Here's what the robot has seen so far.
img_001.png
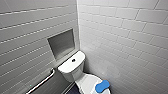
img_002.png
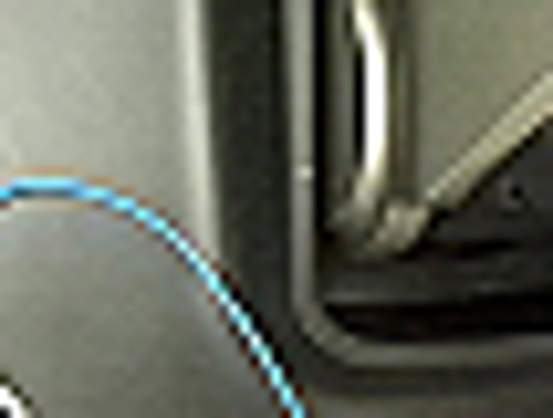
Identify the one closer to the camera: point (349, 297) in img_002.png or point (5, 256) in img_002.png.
Point (5, 256) in img_002.png
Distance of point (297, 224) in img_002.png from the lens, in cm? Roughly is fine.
37 cm
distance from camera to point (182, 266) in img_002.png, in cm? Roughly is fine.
40 cm
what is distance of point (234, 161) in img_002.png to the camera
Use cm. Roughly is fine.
40 cm
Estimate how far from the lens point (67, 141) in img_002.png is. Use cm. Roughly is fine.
38 cm
